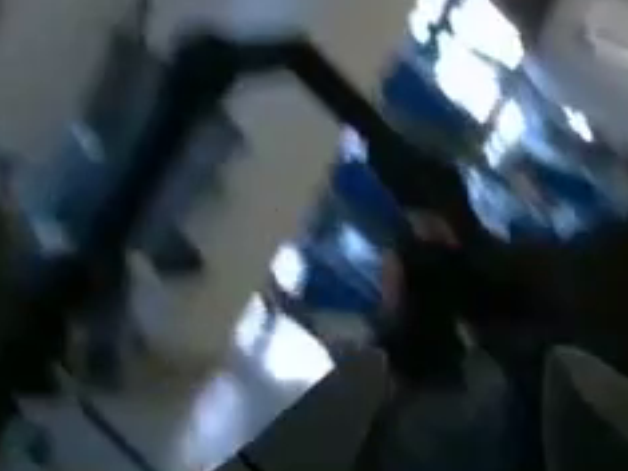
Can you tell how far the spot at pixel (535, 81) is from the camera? 4561 mm.
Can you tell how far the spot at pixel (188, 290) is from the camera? 3621 mm.
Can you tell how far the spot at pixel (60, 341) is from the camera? 927 mm.
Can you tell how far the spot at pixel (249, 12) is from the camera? 3591 mm.
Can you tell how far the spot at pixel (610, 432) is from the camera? 77 mm.
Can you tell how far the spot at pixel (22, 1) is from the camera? 3039 mm.
